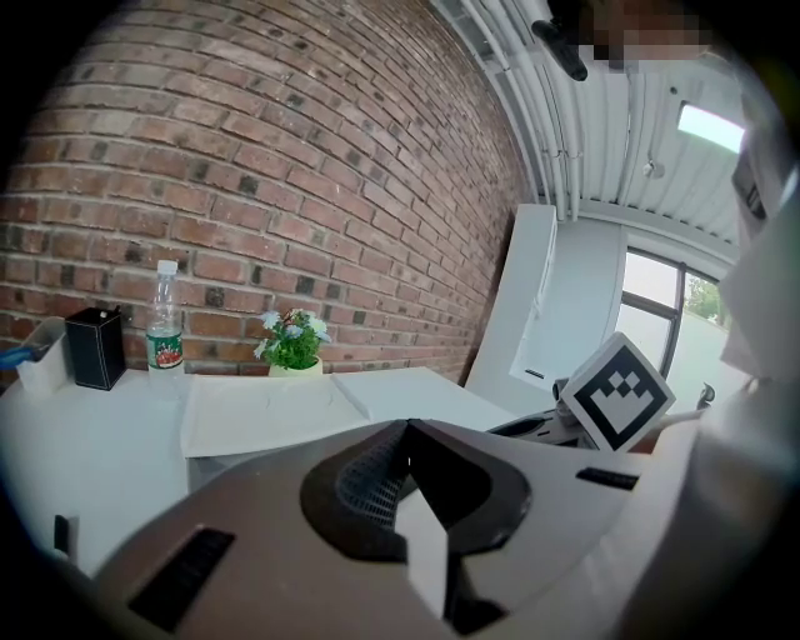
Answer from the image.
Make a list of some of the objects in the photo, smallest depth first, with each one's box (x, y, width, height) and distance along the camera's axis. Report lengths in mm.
white container: [269, 358, 55, 20]; 318 mm
potted flower plant: [254, 309, 76, 69]; 327 mm
white cabinet: [466, 205, 160, 210]; 1789 mm

